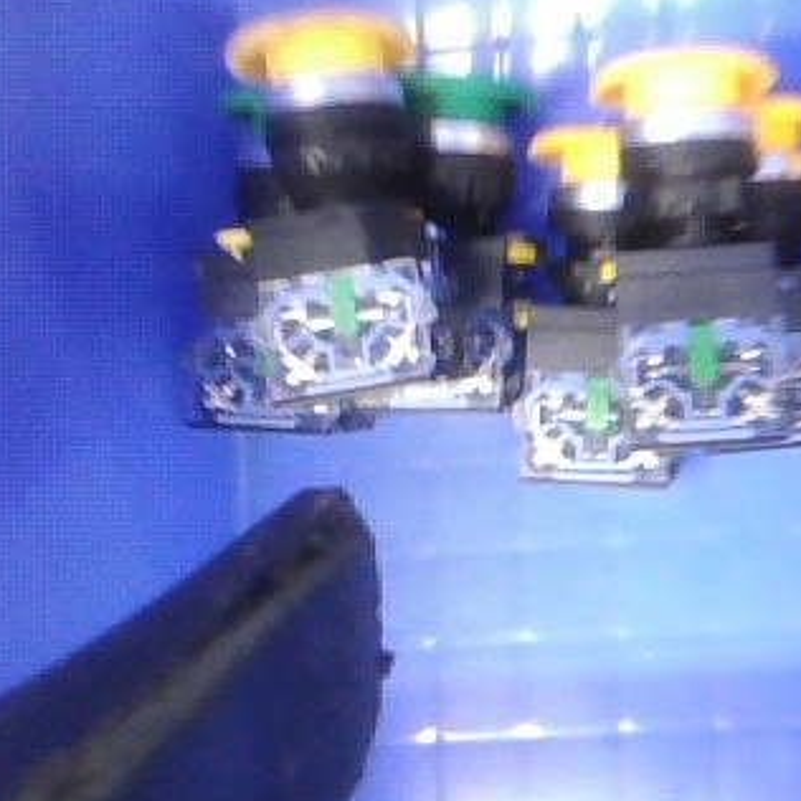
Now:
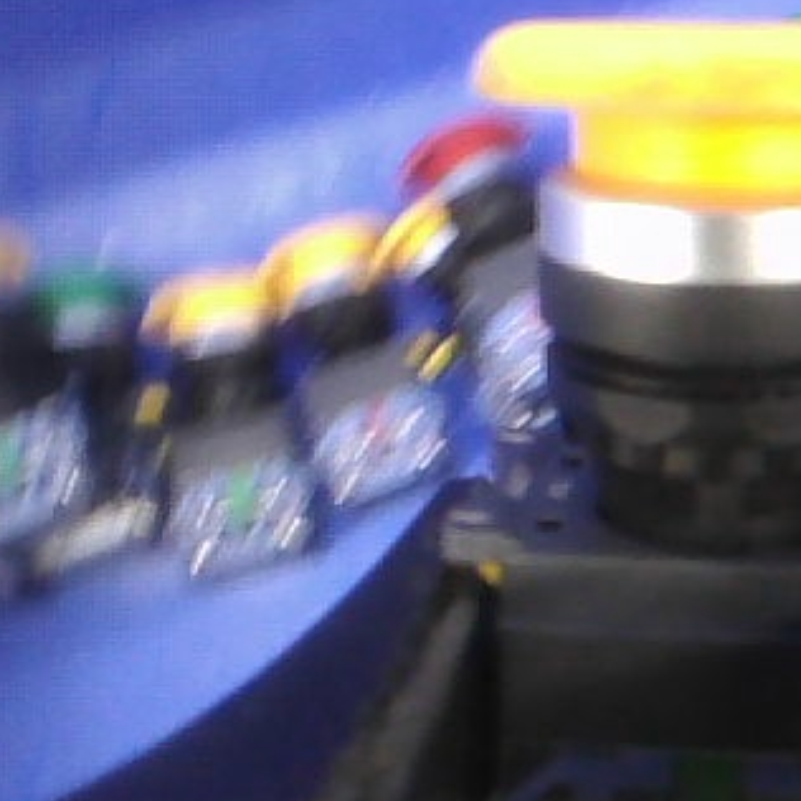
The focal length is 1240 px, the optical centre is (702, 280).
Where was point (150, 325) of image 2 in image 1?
[535, 157]
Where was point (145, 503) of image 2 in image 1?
[486, 374]
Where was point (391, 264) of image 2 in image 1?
out of view
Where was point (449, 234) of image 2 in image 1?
out of view
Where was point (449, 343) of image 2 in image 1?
out of view
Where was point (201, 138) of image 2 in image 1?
out of view
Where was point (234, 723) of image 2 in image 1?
on the gripper
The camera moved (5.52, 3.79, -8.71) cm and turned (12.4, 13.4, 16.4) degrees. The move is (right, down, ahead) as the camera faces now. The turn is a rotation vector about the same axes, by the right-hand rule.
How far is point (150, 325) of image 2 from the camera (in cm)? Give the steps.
Same point in image 1: (535, 157)
Lens distortion: small
With the camera's turn undone = (535, 157) rotated by (-12.4, -13.4, -16.4) degrees = (234, 525)
Shift in y = 525 − 325 = 200 px
Pixels from centre = 525 − 280 = 245 px
Depth = (focal length × move down − pixels from centre × move ahead) ÷ shift = (1240 × 3.79 − 245 × (-8.71)) ÷ 200 = (4699.6 − (-2133.95)) ÷ 200 = 6833.55 ÷ 200 = 34.2 cm
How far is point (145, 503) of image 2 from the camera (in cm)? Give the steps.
Same point in image 1: (486, 374)
Lens distortion: small
With the camera's turn undone = (486, 374) rotated by (-12.4, -13.4, -16.4) degrees = (235, 778)
Shift in y = 778 − 503 = 275 px
Pixels from centre = 778 − 280 = 498 px
Depth = (focal length × move down − pixels from centre × move ahead) ÷ shift = (1240 × 3.79 − 498 × (-8.71)) ÷ 275 = (4699.6 − (-4337.58)) ÷ 275 = 9037.18 ÷ 275 = 32.9 cm
